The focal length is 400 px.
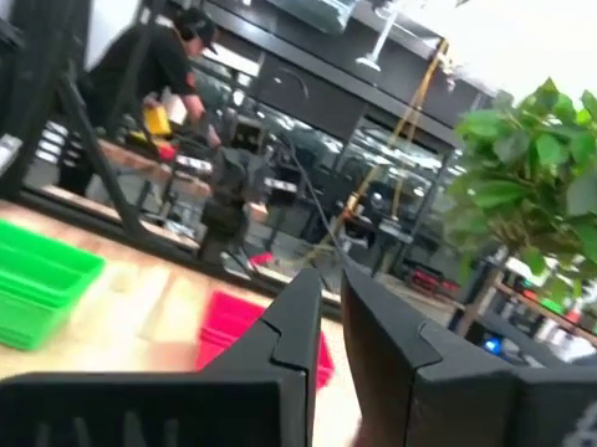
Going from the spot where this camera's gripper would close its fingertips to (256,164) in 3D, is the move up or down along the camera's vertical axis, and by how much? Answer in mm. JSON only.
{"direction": "up", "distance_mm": 99}

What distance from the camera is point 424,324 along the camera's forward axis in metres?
0.072

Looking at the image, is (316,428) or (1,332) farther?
(316,428)

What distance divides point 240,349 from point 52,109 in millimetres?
749

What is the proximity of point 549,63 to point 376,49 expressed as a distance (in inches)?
53.46

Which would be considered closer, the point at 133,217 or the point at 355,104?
the point at 133,217

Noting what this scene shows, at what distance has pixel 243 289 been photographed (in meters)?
0.775

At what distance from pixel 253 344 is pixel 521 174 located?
0.314 metres

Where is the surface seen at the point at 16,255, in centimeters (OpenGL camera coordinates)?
(-31.0, -3.5, -44.4)

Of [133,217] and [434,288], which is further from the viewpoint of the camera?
[434,288]

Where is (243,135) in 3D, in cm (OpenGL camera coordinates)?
(-8.0, 12.6, -58.6)

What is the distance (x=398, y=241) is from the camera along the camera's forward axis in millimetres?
4187

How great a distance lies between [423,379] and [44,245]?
1.611 feet

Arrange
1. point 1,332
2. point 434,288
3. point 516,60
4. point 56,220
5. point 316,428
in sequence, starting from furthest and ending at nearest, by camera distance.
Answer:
point 434,288 → point 516,60 → point 56,220 → point 316,428 → point 1,332

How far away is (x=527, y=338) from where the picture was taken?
3130 mm

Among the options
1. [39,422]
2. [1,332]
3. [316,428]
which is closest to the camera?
[39,422]

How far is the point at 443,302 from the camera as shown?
173.51 inches

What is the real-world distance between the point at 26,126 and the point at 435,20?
131.76 inches

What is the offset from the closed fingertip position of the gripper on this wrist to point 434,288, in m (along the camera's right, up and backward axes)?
(1.459, -0.687, -4.265)

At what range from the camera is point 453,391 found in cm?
4.7

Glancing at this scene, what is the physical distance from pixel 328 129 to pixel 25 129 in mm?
3305

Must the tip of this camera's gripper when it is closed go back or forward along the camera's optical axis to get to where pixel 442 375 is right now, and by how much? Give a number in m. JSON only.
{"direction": "back", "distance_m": 0.054}

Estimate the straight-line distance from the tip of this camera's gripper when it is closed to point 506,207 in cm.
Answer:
28.1

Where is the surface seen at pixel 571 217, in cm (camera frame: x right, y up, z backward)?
(21.0, 0.4, -30.9)

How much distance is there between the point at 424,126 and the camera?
3.895 m

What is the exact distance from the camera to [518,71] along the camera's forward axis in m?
3.157

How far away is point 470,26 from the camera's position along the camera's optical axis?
10.165ft
